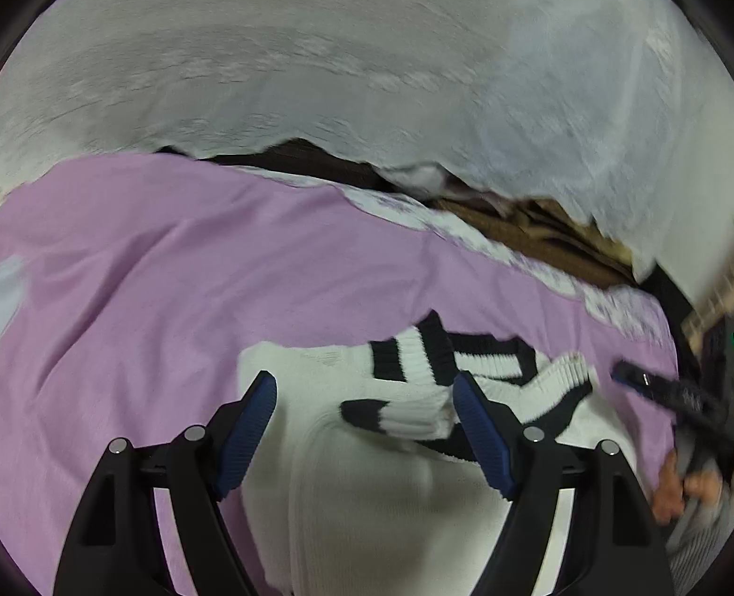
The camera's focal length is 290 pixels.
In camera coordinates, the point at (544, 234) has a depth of 0.49 metres.
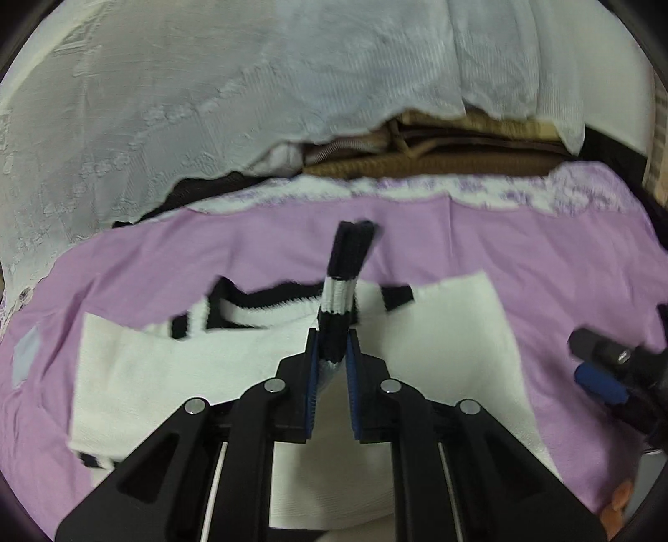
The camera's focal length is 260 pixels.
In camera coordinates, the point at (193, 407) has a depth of 0.06 metres.
